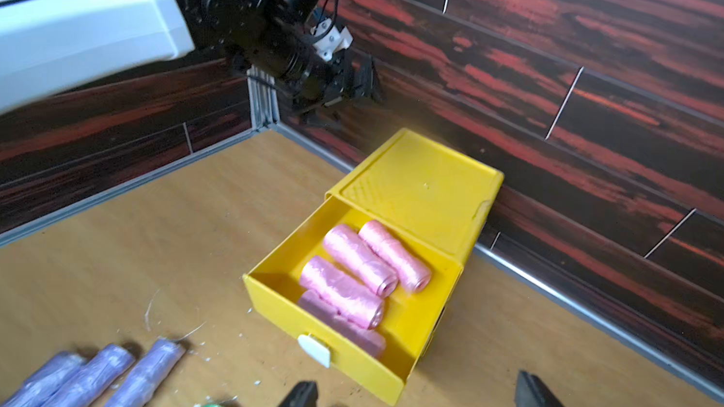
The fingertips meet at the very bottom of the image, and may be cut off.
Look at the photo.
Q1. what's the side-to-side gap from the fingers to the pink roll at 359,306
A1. Left 57mm.

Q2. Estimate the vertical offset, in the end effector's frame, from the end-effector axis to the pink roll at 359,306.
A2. Down 160mm.

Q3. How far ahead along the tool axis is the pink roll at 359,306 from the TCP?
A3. 213mm.

